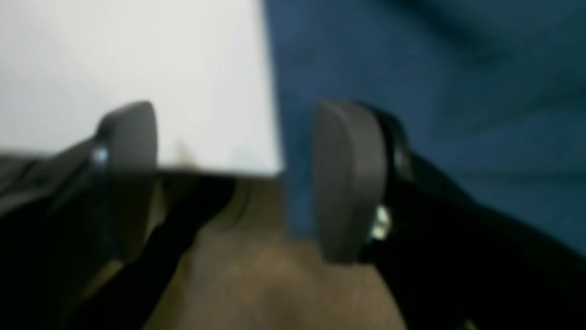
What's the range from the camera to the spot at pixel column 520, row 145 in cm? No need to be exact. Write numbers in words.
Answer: Fourteen centimetres
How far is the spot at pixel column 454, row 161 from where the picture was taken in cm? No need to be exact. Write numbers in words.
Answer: Fourteen centimetres
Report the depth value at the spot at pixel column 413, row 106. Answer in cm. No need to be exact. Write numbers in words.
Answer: Fourteen centimetres
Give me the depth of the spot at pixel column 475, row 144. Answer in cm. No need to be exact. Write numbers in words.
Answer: Fourteen centimetres
